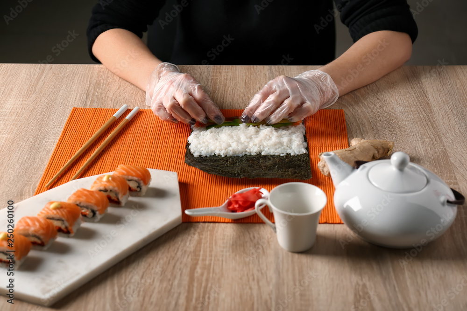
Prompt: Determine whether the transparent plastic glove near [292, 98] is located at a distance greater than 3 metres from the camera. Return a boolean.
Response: False

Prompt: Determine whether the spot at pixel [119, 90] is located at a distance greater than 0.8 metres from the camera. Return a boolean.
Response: True

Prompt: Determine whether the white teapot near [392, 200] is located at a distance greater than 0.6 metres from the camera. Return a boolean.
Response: True

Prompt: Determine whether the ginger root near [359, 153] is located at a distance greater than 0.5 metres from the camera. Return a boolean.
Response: True

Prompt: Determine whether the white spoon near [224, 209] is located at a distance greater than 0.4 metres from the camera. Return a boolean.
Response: True

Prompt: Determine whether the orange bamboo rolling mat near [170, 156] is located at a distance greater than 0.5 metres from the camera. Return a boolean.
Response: True

